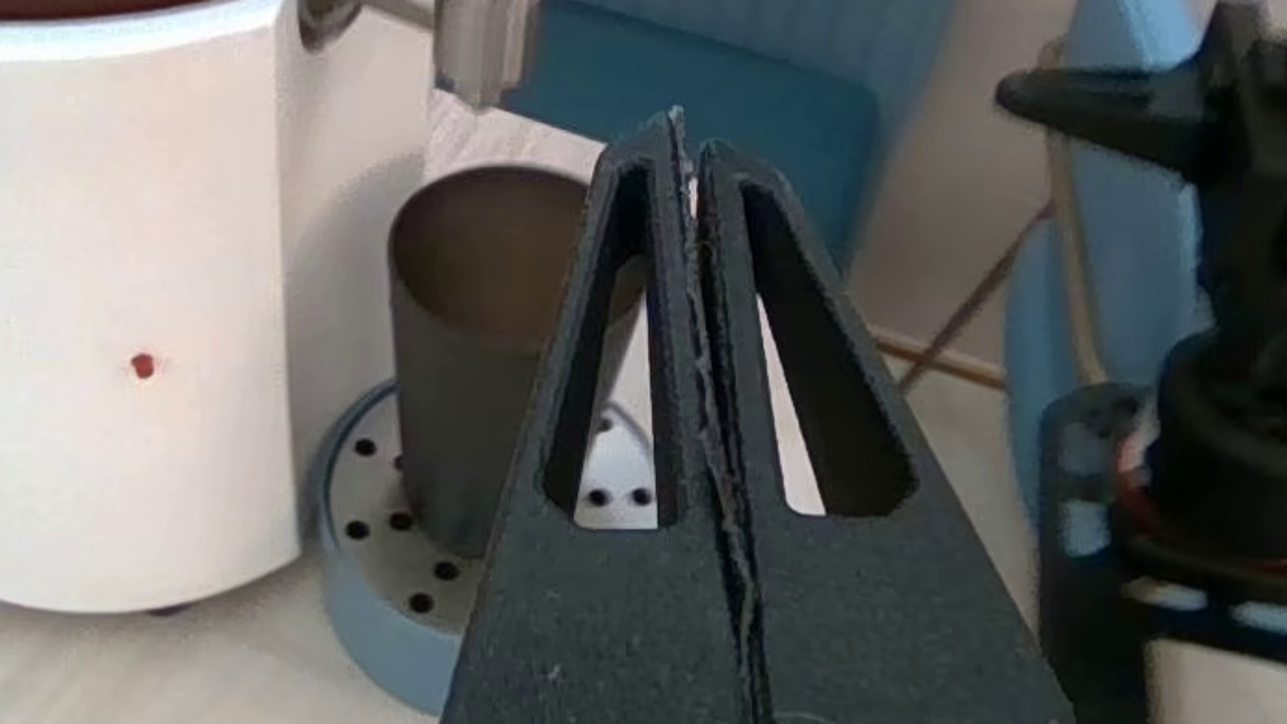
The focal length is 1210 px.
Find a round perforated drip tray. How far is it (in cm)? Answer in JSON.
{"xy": [396, 580], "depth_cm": 39.2}
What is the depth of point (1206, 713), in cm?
49.0
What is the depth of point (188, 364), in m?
0.340
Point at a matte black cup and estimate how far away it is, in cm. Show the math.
Pixel: (487, 227)
Edges: (410, 505), (503, 167)
Size in pixels = √((503 − 410)² + (505 − 167)²) = 351 px
Real size ≈ 11.5 cm
Depth = focal length × real size ÷ size in pixels = 1210 × 11.5 ÷ 351 = 39.6 cm
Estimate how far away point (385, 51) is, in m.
0.362
